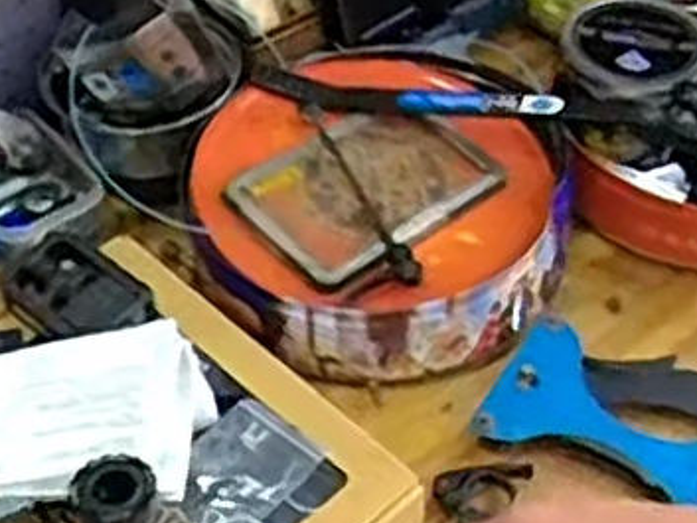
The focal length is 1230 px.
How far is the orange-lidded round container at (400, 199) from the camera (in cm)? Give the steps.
Opposite edges: (188, 213), (571, 213)
True size: about 29.8 cm
Size in the image = 571 - 188 = 383 px
Depth = focal length * true size / size in the image = 1230 * 29.8 / 383 = 95.7 cm
